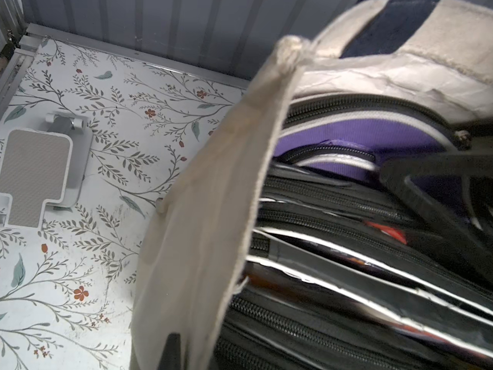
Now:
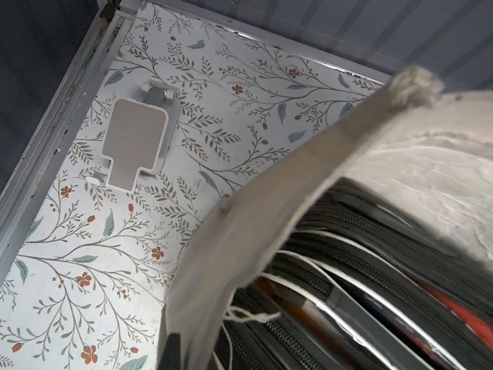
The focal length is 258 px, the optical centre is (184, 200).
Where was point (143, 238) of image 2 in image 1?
[62, 280]
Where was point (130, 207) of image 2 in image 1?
[44, 248]
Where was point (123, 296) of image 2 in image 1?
[43, 354]
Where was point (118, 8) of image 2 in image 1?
[18, 47]
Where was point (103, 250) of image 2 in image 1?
[12, 304]
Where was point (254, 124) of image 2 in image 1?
[170, 144]
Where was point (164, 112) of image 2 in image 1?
[68, 138]
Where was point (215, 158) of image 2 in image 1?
[136, 181]
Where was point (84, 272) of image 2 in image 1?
out of view
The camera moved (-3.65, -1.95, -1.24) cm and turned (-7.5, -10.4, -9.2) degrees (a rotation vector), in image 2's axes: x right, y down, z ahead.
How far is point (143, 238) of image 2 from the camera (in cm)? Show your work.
In image 1: (62, 280)
Lens distortion: small
With the camera's turn undone = (62, 280) rotated by (7.5, 10.4, 9.2) degrees = (110, 225)
Disparity in x = 110 − 143 = -33 px
Pixels from centre = 110 − 184 = -74 px
Depth = (focal length × move right − pixels from centre × move ahead) / disparity = (258 × (-3.65) − (-74) × (-1.24)) / (-33) = (-941.7 − 91.76) / (-33) = -1033.46 / (-33) = 31.3 cm
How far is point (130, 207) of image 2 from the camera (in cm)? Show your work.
In image 1: (44, 248)
Lens distortion: small
With the camera's turn undone = (44, 248) rotated by (7.5, 10.4, 9.2) degrees = (98, 194)
Disparity in x = 98 − 130 = -32 px
Pixels from centre = 98 − 184 = -86 px
Depth = (focal length × move right − pixels from centre × move ahead) / disparity = (258 × (-3.65) − (-86) × (-1.24)) / (-32) = (-941.7 − 106.64) / (-32) = -1048.34 / (-32) = 32.8 cm
